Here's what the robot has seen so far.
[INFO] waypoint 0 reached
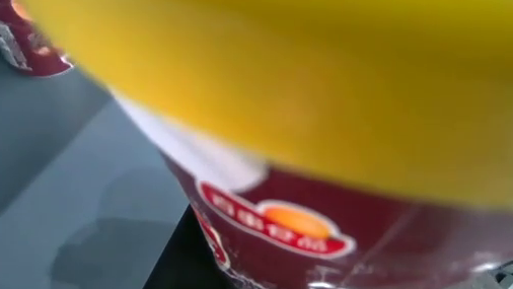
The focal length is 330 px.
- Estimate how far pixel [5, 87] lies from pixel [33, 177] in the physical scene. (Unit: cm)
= 11
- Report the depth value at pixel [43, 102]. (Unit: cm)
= 33
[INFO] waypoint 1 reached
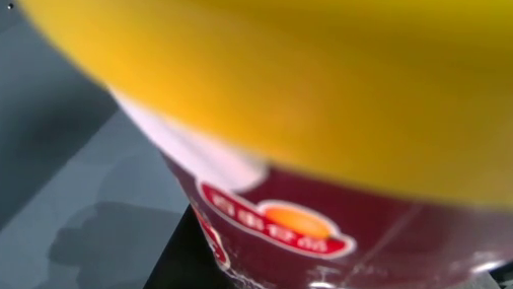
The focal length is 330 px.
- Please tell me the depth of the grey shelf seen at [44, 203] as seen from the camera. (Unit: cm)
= 26
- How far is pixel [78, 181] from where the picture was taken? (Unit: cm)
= 28
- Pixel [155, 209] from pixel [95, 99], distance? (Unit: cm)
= 14
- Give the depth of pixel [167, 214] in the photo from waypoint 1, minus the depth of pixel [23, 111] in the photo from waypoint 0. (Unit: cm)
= -5
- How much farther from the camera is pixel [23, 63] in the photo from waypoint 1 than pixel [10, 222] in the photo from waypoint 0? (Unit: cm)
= 9
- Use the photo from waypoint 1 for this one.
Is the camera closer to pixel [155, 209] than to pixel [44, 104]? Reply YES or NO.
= YES
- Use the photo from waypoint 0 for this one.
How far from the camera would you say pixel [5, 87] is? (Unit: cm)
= 34
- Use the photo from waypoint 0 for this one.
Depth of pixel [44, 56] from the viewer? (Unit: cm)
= 33
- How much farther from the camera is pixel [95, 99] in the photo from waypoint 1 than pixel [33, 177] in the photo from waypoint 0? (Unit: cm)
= 5
